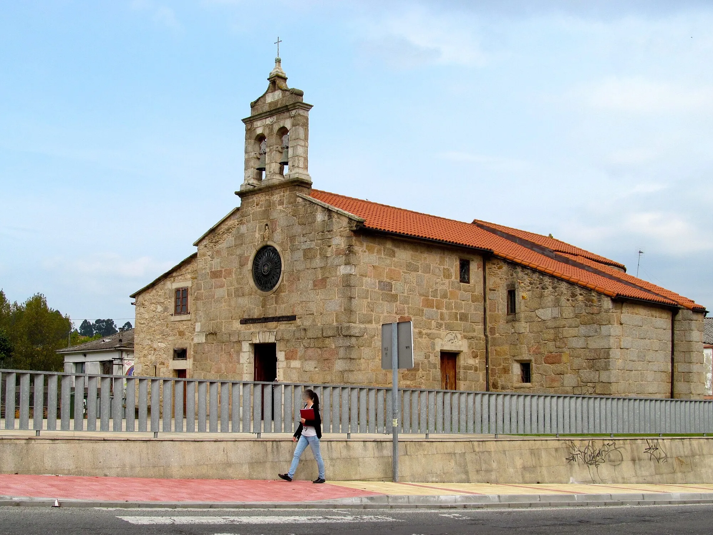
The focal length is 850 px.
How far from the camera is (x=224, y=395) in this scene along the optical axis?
1353 cm

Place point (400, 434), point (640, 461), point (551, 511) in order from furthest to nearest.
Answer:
1. point (640, 461)
2. point (400, 434)
3. point (551, 511)

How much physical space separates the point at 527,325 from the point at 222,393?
45.1 feet

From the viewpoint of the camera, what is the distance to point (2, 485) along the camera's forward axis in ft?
32.5

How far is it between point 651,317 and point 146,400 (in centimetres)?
1701

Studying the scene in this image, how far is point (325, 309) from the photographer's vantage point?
75.2 feet

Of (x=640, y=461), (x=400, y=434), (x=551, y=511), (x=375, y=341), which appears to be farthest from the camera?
(x=375, y=341)

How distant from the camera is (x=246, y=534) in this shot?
8208mm

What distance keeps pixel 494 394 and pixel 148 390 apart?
305 inches

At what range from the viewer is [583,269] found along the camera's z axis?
91.4 feet

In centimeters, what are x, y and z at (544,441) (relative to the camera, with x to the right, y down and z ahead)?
(389, 359, 1747)

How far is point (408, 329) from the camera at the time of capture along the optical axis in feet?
43.9

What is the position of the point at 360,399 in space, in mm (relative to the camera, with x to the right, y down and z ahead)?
(75, 2413, 15500)

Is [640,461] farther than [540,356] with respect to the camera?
No

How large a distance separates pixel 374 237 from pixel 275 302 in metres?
3.63

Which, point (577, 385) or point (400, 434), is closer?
point (400, 434)

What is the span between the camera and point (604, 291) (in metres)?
23.1

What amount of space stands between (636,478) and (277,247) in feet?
37.8

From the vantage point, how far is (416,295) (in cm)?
2407

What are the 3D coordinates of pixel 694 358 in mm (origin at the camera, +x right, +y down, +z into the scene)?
(10260, 2762, 25644)

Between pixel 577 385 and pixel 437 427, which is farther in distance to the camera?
pixel 577 385

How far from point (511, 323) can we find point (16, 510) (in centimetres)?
1873

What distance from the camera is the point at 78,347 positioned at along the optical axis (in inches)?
1908
